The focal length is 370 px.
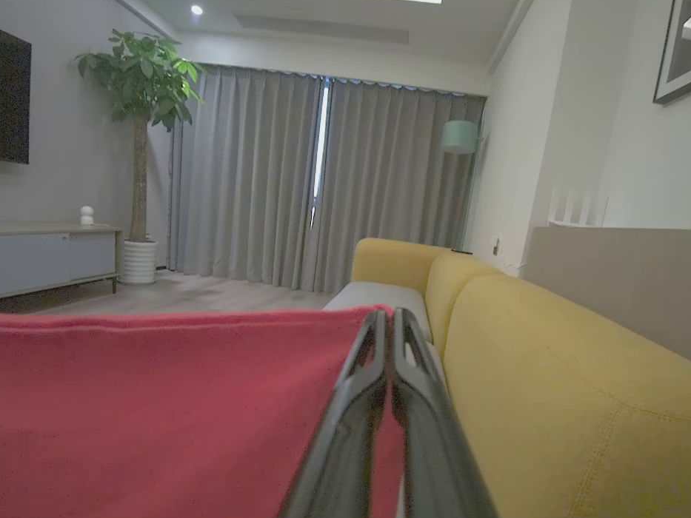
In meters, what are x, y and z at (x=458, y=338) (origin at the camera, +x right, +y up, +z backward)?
(0.380, -0.269, -1.186)

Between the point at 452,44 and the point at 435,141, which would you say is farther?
the point at 435,141

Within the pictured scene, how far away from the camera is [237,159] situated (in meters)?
3.697

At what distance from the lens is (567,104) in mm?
1463

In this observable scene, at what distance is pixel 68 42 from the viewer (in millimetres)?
2634

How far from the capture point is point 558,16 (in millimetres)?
1594

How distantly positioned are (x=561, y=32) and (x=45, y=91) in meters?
2.975

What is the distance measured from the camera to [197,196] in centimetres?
380.3

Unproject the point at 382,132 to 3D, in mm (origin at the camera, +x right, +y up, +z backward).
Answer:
(345, 1147, -3421)

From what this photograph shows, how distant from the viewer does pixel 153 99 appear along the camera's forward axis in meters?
2.989

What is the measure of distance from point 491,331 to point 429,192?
8.893 feet

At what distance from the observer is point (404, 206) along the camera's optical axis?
3.442 m

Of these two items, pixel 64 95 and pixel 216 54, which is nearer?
pixel 64 95

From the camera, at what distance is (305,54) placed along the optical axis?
3.438 meters

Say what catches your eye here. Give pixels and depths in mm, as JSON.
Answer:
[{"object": "yellow sofa", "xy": [578, 379], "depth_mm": 447}]

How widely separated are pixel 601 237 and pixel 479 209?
184.4 centimetres

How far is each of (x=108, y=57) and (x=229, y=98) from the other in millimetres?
1046

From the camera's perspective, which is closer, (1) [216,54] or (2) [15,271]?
(2) [15,271]
